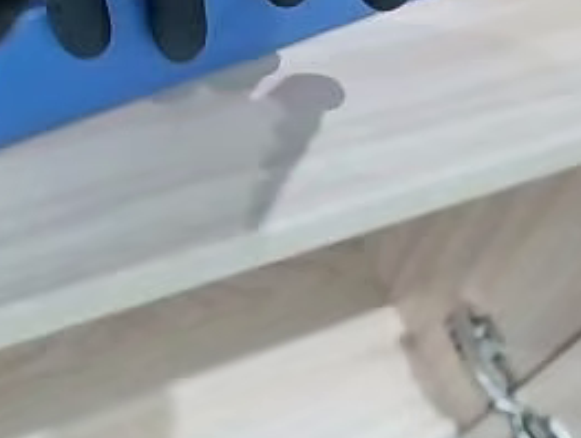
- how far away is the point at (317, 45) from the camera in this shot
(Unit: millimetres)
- 262 millimetres.
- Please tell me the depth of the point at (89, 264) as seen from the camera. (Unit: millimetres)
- 199 millimetres.
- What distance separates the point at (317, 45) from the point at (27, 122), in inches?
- 4.4 inches.
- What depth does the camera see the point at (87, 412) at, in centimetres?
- 55.5 centimetres.
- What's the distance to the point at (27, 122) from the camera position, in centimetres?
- 21.1 centimetres.
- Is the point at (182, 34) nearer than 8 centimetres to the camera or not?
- No.
